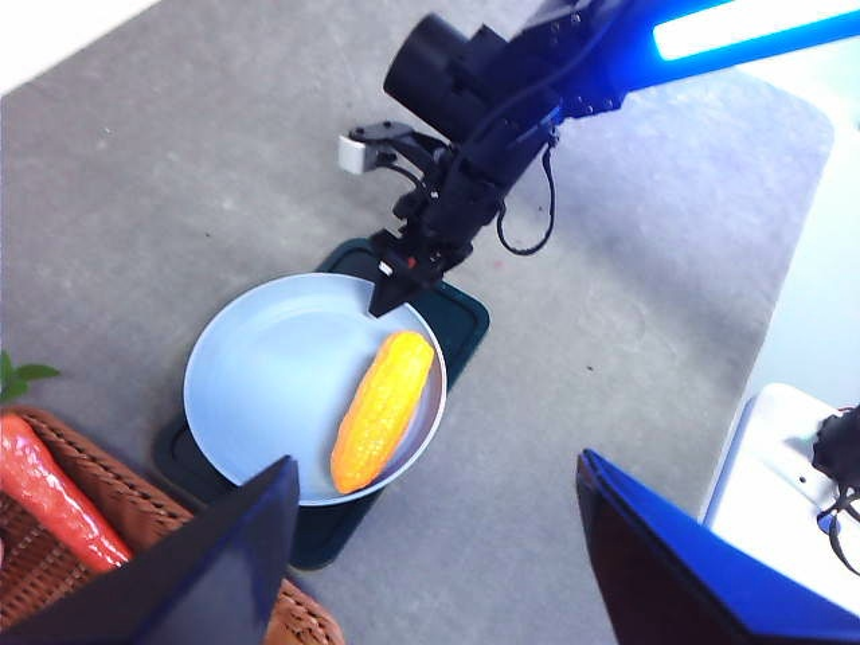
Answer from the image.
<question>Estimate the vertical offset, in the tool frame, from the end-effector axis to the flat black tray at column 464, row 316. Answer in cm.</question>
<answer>Shift 12.1cm down.</answer>
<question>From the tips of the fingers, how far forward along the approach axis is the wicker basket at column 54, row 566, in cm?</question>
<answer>22.5cm more.</answer>
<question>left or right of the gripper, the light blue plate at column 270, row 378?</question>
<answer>That's left.</answer>
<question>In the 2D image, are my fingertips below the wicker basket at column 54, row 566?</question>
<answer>No.</answer>
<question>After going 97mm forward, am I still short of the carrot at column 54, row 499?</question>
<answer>Yes</answer>
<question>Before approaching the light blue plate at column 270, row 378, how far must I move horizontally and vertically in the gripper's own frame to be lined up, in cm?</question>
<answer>Move the gripper 14.3cm left and 15.2cm down.</answer>
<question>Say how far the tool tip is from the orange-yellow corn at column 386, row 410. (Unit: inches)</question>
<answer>I'd put it at 13.7in.</answer>
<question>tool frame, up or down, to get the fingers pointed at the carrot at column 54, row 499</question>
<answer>It's down in the gripper's frame.</answer>
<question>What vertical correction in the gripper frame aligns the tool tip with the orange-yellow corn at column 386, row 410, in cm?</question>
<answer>It's 15.5cm down.</answer>
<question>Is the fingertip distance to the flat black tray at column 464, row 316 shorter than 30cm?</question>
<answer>No</answer>
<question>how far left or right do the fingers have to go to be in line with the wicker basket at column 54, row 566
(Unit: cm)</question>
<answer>For the wicker basket at column 54, row 566: 26.2cm left.</answer>
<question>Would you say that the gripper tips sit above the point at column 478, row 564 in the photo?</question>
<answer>Yes.</answer>
